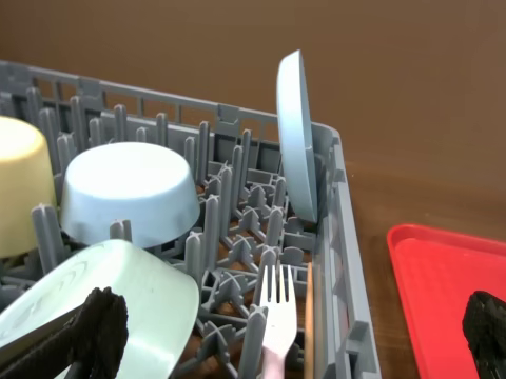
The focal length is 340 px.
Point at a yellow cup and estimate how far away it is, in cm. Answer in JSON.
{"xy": [5, 179], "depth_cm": 22.5}
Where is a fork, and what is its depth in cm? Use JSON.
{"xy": [281, 315], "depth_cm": 22.1}
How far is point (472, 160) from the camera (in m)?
0.619
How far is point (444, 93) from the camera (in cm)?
56.4
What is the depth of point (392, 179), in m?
0.591
